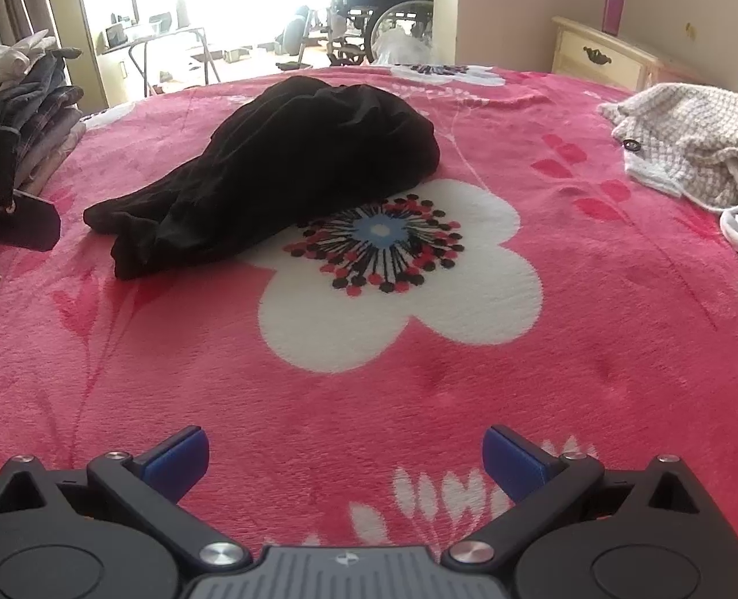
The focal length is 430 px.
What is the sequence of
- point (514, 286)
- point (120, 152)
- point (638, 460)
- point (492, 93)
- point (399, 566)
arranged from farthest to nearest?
point (492, 93)
point (120, 152)
point (514, 286)
point (638, 460)
point (399, 566)

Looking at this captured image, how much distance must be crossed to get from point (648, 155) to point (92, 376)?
2.022 feet

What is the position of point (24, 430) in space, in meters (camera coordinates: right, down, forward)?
(-0.200, 0.072, 0.180)

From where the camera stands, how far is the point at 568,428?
18.9cm

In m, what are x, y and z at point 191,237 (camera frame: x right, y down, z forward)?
(-0.115, -0.042, 0.261)

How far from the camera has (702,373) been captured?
0.216 metres

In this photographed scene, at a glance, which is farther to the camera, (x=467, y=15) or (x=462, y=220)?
(x=467, y=15)

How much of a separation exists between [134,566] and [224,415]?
15.9 centimetres

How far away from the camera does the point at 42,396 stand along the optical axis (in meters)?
0.199

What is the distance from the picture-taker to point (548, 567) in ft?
0.150

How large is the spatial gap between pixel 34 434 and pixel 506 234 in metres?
0.342

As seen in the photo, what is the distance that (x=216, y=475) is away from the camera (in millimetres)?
171

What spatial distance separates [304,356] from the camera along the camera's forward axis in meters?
0.221

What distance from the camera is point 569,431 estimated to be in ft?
0.617

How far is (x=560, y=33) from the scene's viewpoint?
1225 mm

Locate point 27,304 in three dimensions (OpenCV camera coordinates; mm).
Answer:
(-268, -1, 259)

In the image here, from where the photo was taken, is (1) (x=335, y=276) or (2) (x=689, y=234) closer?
(1) (x=335, y=276)

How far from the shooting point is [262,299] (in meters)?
0.253

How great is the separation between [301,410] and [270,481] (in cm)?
3.9

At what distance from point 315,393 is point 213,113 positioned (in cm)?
45.1

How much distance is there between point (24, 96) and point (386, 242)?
0.415 m

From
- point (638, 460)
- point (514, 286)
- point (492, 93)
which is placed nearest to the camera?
point (638, 460)

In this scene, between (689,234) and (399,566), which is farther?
(689,234)
